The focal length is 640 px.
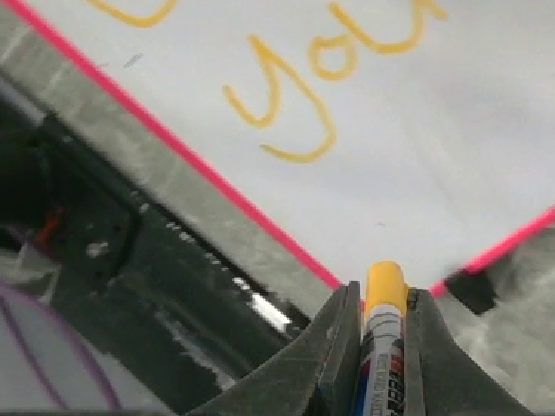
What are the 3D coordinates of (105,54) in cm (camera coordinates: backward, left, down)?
(-29.1, 7.0, -6.5)

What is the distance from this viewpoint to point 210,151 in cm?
30.5

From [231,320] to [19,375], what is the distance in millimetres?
228

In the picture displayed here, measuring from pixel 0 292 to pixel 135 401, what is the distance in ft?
0.49

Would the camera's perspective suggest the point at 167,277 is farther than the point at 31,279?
No

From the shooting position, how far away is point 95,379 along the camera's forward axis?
1.692 ft

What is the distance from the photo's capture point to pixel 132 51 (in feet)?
0.94

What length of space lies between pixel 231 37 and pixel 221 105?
3.1 cm

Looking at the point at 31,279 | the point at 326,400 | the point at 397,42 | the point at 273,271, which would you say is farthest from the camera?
the point at 31,279

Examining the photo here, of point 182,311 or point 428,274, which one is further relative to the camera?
point 182,311

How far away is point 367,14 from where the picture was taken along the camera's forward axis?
0.839 feet

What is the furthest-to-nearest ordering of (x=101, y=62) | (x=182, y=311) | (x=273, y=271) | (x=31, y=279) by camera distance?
(x=31, y=279)
(x=182, y=311)
(x=273, y=271)
(x=101, y=62)

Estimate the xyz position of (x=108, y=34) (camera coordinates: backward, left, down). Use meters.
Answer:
(-0.286, 0.068, -0.072)

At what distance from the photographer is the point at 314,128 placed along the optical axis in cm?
28.8

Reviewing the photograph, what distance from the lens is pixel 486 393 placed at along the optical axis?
81 mm

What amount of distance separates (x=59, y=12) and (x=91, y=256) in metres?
0.24

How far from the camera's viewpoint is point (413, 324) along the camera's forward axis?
0.11 m

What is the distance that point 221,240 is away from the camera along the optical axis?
1.432 ft

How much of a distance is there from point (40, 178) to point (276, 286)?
19.6cm

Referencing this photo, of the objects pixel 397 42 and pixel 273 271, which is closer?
pixel 397 42

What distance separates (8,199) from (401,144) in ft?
1.00

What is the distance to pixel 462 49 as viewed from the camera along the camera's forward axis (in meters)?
0.25

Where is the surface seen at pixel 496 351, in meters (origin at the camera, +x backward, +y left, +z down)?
(-0.334, -0.119, 0.078)
